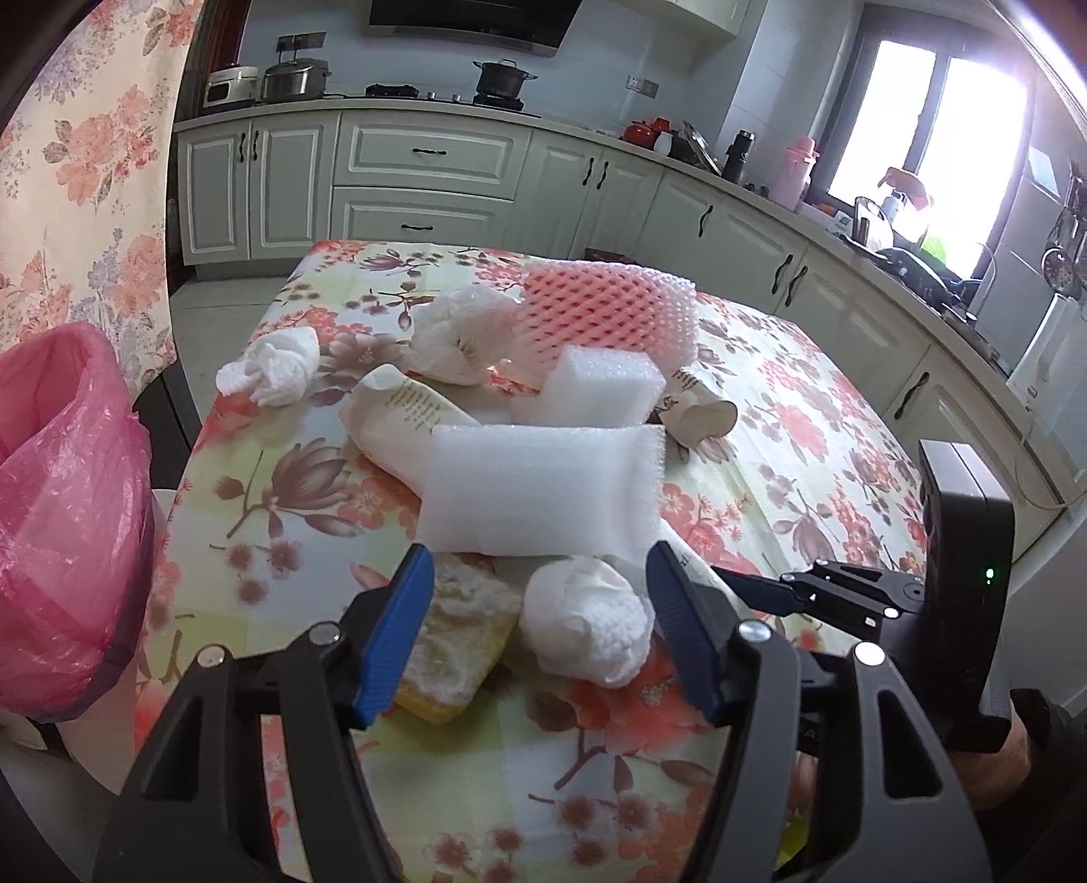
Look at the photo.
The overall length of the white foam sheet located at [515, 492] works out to 3.5 inches.
